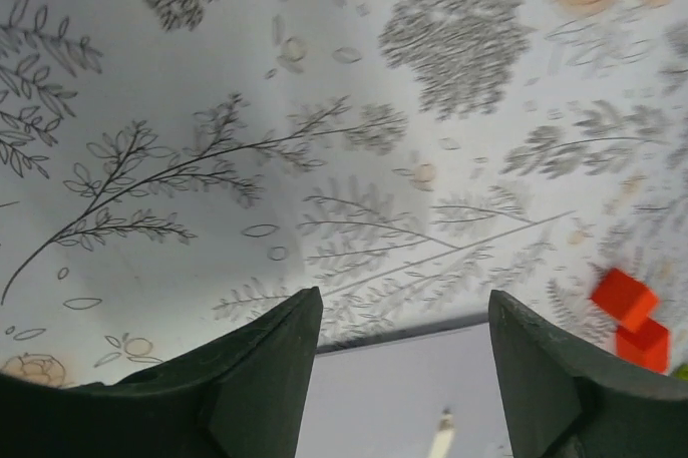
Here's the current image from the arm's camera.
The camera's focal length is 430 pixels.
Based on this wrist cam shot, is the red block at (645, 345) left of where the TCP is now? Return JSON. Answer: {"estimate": false}
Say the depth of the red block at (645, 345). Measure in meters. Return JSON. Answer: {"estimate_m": 0.281}
